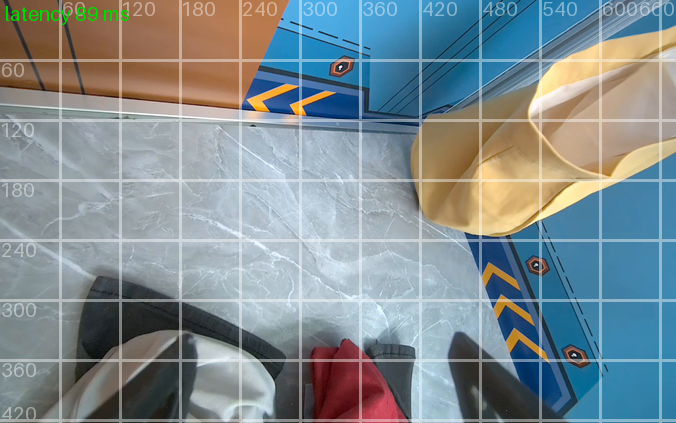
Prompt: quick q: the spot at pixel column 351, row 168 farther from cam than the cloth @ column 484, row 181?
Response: yes

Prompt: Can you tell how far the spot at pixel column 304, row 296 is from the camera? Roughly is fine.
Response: roughly 39 centimeters

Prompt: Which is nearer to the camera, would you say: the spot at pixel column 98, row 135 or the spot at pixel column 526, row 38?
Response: the spot at pixel column 98, row 135

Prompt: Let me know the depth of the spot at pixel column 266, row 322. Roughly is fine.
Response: roughly 35 centimeters

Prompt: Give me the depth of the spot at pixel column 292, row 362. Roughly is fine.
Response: roughly 35 centimeters

